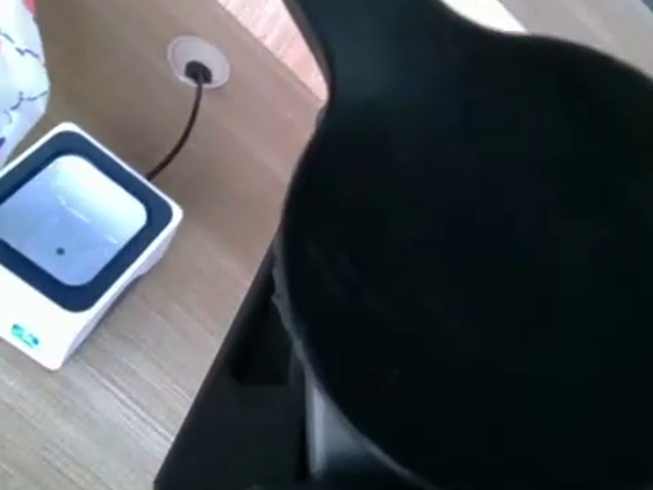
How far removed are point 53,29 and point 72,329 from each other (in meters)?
0.264

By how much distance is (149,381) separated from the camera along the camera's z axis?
1.248 feet

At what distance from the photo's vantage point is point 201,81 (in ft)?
1.666

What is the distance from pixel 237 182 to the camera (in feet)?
1.586

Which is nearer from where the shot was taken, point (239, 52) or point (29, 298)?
point (29, 298)

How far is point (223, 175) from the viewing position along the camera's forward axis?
1.573 ft

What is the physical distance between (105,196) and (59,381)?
117 millimetres

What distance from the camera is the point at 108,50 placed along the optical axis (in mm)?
474

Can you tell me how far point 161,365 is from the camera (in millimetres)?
388

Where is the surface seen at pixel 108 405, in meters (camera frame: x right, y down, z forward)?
(-0.136, 0.101, 0.362)

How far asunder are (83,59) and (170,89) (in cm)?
6.9

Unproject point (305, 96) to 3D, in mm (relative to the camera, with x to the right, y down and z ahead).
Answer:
(-18, -143, 541)

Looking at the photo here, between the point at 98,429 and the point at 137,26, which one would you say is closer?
the point at 98,429

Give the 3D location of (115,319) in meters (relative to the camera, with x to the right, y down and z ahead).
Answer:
(-0.141, 0.050, 0.386)

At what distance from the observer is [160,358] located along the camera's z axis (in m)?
0.390

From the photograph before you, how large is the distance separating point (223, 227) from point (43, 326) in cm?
16.3

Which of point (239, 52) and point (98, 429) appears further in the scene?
point (239, 52)

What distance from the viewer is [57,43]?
451 mm

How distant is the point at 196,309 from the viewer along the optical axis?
418 millimetres

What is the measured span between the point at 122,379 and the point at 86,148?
0.497ft

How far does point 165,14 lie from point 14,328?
0.322 metres
